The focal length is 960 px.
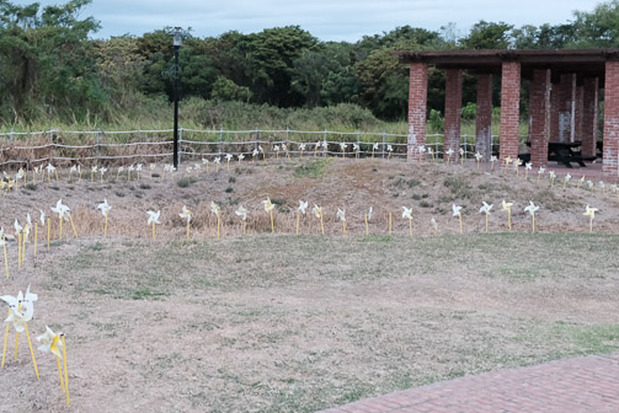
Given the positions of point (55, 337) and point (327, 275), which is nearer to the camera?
point (55, 337)

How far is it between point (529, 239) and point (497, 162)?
11.3 m

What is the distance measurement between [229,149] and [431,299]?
1797cm

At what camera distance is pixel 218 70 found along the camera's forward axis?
5111 centimetres

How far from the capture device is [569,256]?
12.3m

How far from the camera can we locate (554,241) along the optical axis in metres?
13.7

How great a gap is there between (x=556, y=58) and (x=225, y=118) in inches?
435

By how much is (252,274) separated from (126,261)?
1.47 m

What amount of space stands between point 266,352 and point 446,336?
4.87ft

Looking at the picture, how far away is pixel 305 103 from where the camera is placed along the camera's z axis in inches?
1996

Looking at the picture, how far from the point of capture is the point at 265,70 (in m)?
50.5

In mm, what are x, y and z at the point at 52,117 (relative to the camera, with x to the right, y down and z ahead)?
(-7312, -2530, 26725)

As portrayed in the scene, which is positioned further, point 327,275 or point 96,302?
point 327,275

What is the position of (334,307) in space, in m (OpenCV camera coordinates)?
(0.21, 0.89, 8.63)

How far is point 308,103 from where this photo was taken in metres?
50.5

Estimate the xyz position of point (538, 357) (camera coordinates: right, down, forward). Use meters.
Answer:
(1.58, 1.04, 6.99)

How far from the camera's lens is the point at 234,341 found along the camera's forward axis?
7.15 meters

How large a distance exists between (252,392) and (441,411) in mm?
1135

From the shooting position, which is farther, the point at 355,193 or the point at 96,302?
the point at 355,193

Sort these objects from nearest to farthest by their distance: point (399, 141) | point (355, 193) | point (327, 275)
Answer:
point (327, 275) < point (355, 193) < point (399, 141)

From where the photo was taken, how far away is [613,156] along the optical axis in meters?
24.0

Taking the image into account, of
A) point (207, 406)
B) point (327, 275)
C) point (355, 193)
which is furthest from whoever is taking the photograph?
point (355, 193)

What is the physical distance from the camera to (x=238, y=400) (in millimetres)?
5819
